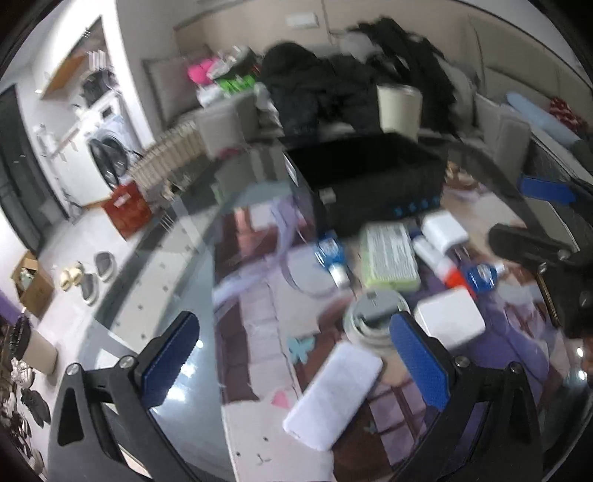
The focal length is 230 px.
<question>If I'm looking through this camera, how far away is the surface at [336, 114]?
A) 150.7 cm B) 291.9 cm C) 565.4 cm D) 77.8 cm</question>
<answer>D</answer>
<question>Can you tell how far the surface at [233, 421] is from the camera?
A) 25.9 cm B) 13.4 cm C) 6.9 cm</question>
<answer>B</answer>
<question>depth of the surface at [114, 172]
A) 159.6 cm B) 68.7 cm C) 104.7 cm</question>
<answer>C</answer>
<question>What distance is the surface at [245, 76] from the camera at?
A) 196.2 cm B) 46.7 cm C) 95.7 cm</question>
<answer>C</answer>
